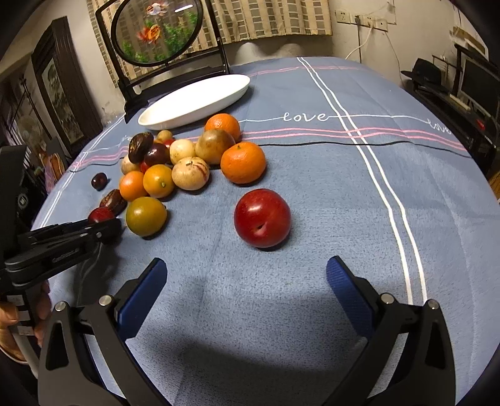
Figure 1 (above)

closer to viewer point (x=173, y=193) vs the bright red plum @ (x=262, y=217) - the bright red plum @ (x=262, y=217)
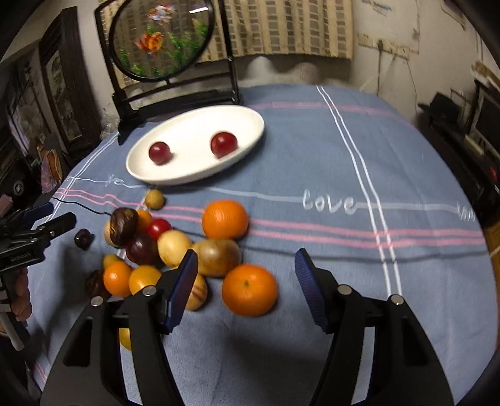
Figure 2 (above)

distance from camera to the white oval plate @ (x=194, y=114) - 39.4 centimeters
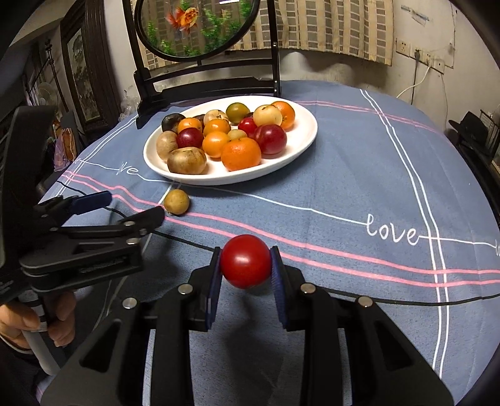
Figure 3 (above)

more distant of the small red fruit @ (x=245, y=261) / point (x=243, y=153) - point (x=243, y=153)
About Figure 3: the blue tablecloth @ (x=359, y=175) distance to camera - 20.0 centimeters
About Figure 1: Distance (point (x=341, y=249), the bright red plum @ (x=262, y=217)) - 6.3 centimeters
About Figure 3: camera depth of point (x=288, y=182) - 20.9 centimeters
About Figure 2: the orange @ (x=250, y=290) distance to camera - 13.0 centimeters
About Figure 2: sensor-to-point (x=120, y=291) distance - 14.6 centimeters
